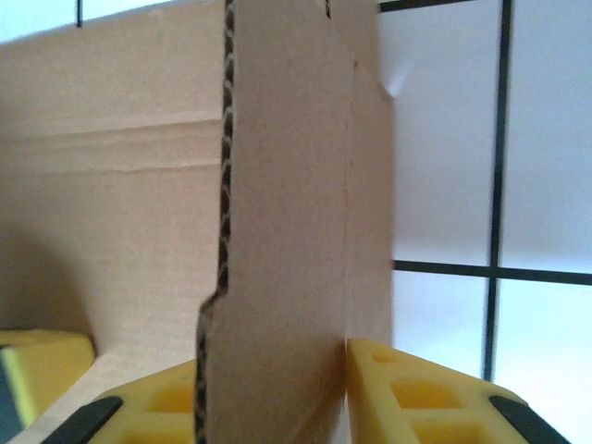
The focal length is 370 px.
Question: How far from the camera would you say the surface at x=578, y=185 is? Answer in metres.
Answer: around 0.122 m

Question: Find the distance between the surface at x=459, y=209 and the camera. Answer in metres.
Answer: around 0.134 m

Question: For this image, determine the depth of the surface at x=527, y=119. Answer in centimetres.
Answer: around 12.7 cm

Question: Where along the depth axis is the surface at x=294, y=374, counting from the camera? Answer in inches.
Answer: around 2.5 in

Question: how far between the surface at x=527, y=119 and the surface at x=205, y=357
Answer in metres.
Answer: around 0.134 m

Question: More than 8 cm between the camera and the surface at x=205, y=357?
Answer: no

